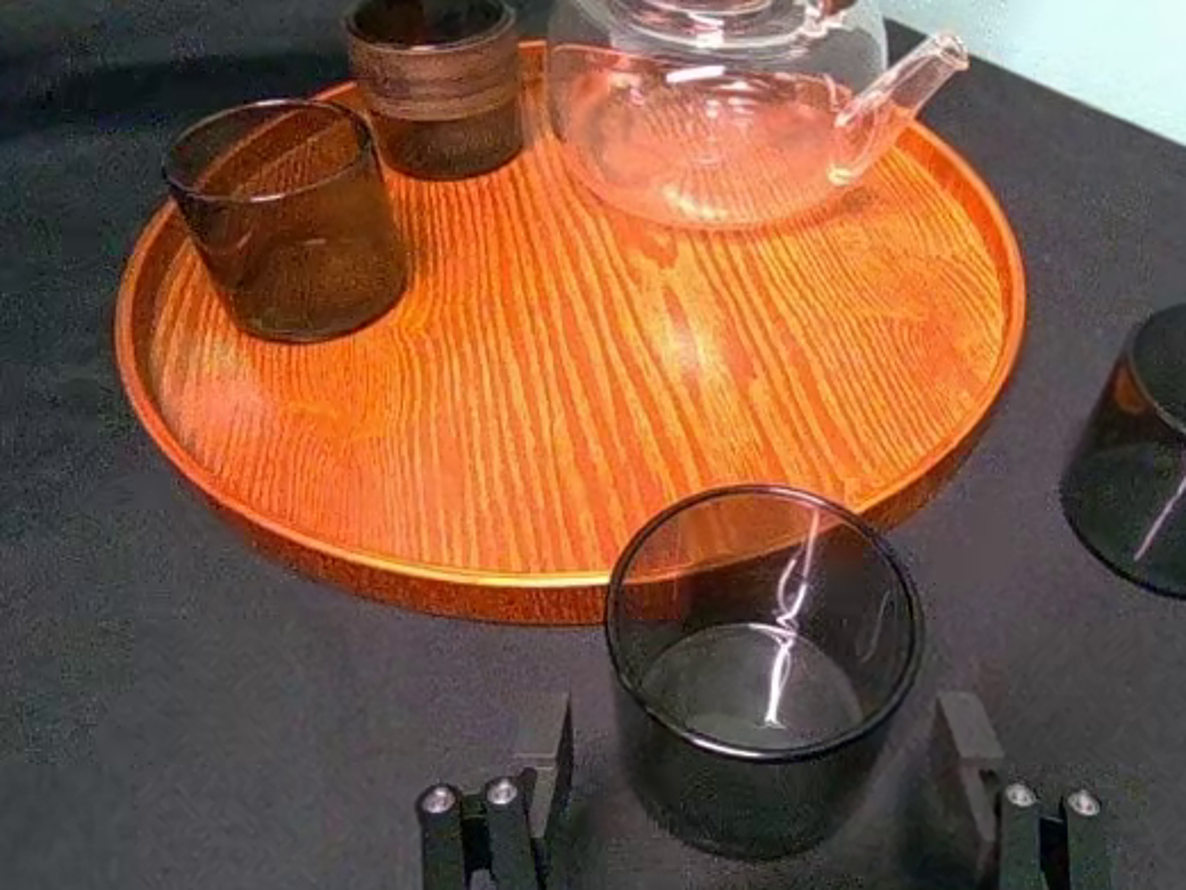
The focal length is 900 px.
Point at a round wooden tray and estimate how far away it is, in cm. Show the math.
Location: (558, 390)
Endpoints: (170, 461), (987, 191)
Size in the image = √((987 − 170)² + (461 − 191)²) = 860 px
Actual size ≈ 31.2 cm
Distance = focal length × actual size ÷ size in the image = 900 × 31.2 ÷ 860 = 32.7 cm
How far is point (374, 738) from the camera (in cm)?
22.2
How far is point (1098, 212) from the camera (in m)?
0.396
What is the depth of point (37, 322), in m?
0.327
